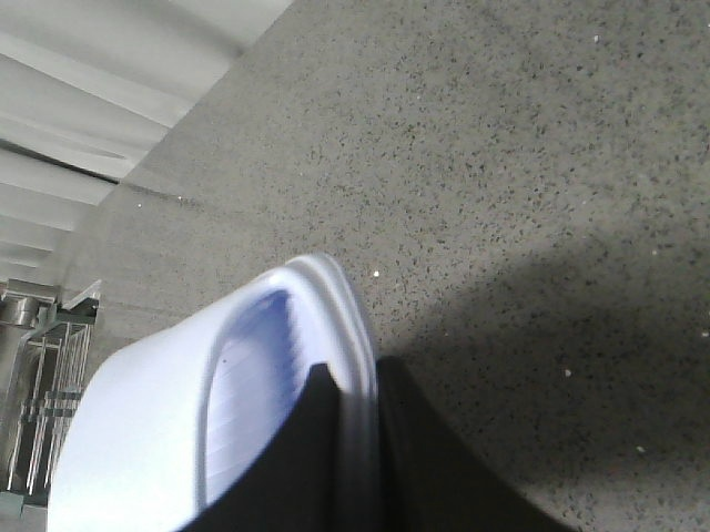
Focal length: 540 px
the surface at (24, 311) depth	103.7 centimetres.
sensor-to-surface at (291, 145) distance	51.0 centimetres.
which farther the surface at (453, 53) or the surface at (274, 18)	The surface at (274, 18).
